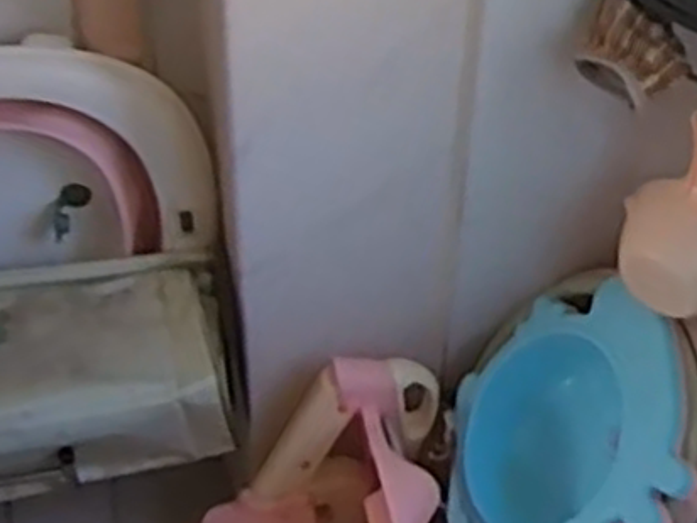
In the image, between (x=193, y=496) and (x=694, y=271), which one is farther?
(x=193, y=496)

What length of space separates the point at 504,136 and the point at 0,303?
60.9 cm

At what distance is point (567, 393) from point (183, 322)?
0.454 m

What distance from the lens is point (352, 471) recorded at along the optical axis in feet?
4.789

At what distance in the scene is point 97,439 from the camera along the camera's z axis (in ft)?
4.287

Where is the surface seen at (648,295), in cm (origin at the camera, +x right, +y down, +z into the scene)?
(31.4, 3.6, 116.6)

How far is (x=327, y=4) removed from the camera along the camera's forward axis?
107.1cm

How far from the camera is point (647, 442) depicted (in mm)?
1151

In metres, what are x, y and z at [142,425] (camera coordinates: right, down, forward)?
(-0.229, 0.183, 1.299)

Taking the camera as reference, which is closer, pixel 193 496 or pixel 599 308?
pixel 599 308

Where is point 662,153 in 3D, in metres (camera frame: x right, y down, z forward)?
(0.367, -0.126, 1.297)

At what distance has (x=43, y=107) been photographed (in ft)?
4.307

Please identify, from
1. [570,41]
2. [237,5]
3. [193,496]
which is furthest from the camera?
[193,496]

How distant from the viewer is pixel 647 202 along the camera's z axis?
1.186m

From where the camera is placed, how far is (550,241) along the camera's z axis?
1384mm

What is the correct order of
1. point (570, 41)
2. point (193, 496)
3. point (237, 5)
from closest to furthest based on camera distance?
1. point (237, 5)
2. point (570, 41)
3. point (193, 496)

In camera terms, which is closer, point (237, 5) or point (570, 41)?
point (237, 5)

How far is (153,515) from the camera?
1.673 meters

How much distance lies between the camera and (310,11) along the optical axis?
1.072 m

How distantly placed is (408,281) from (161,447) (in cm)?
34.6

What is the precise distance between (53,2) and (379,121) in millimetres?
407

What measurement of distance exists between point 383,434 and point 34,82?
570mm

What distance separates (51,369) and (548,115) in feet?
2.007
